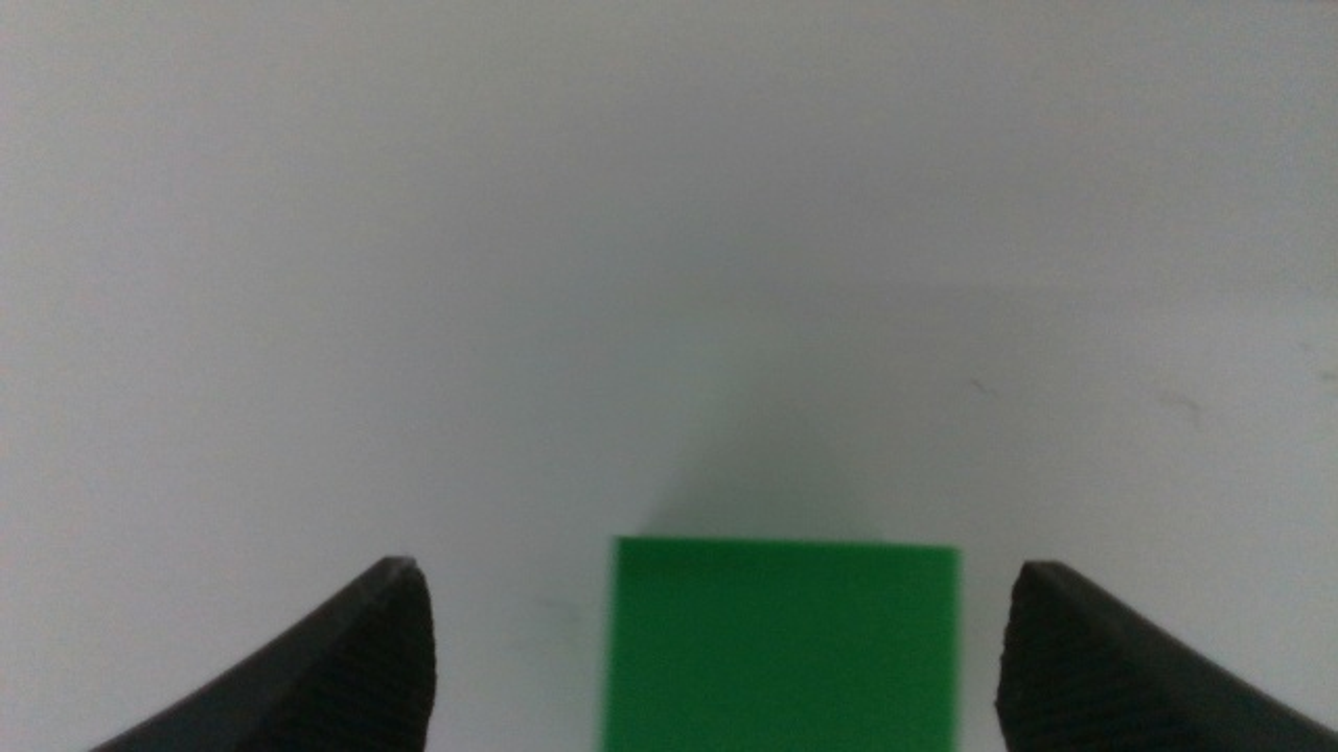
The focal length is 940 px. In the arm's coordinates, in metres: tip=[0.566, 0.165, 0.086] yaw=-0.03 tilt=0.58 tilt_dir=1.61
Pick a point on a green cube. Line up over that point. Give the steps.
Green cube: at (785, 642)
Spot straight below the gripper: (719, 618)
Gap right in the image ~ 0.010 m
Gap up in the image ~ -0.004 m
Image right, in the arm's axes = (cos(yaw), sin(yaw)) = (cos(-0.03), sin(-0.03)) = (1.000, -0.030)
Image up, in the arm's axes = (-sin(yaw), cos(yaw)) = (0.030, 1.000)
Move = gap right * image right + gap up * image up = 0.010 * (1.000, -0.030) + (-0.004) * (0.030, 1.000) = (0.010, -0.004) m
New position = tip + move = (0.566, 0.165) + (0.010, -0.004) = (0.576, 0.161) m
Distance to move = sqrt(0.010**2 + (-0.004)**2) = 0.011 m
Lined up to begin with (within 0.02 m)? 0.011 < 0.02, so yes
